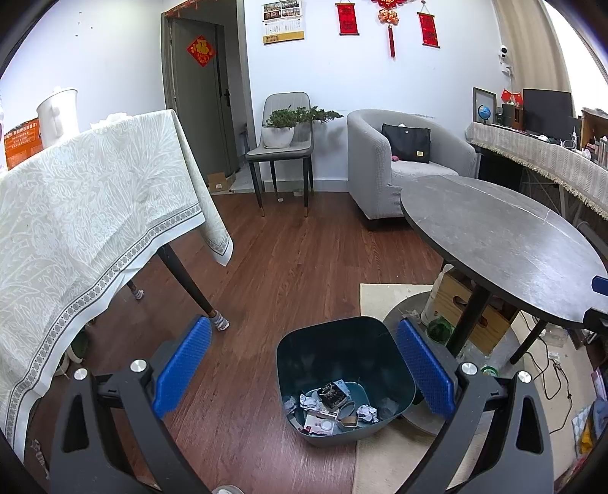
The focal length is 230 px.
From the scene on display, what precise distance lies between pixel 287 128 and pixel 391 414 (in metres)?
1.493

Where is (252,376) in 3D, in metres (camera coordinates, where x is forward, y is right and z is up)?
(0.633, -0.151, -0.382)

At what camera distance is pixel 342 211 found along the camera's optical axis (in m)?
1.522

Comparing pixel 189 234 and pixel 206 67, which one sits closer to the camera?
pixel 189 234

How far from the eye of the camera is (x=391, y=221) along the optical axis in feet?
4.510

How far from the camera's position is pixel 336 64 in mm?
1279

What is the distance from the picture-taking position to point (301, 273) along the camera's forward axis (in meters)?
1.035

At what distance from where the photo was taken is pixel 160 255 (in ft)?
1.824

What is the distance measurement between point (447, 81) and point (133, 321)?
2479 mm

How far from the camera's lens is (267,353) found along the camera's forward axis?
0.703 m

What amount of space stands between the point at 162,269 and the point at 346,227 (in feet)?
3.571

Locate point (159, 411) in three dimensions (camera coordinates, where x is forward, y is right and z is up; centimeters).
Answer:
(5.4, -4.8, -5.4)

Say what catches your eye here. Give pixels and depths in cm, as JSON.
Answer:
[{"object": "dark green bin", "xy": [344, 342], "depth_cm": 49.2}, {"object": "wooden floor", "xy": [304, 266], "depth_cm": 107.5}, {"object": "pale rug", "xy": [380, 300], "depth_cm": 85.2}, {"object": "round table", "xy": [494, 236], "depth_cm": 24.1}, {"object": "trash", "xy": [334, 407], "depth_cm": 49.6}]

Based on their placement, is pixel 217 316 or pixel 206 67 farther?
pixel 206 67

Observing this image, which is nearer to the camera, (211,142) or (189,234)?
(189,234)

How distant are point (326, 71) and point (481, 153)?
127.4 centimetres

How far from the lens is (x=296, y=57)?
1284 millimetres

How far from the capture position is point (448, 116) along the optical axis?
131.3 centimetres
